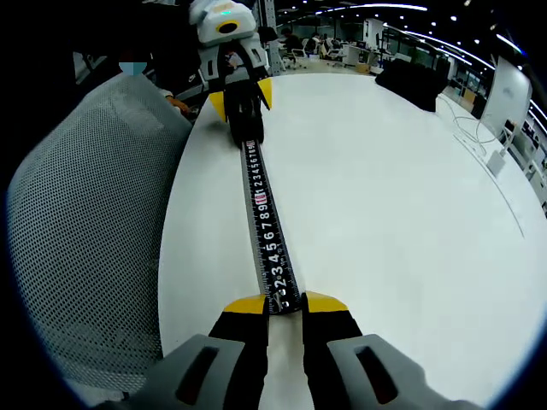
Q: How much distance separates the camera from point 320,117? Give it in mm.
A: Approximately 282 millimetres
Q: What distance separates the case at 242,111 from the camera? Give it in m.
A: Approximately 0.197 metres
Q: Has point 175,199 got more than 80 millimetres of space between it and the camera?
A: Yes
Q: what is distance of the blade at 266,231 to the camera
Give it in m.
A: Approximately 0.150 metres
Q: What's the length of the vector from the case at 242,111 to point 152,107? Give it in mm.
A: Approximately 205 millimetres
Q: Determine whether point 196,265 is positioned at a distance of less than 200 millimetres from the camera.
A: Yes
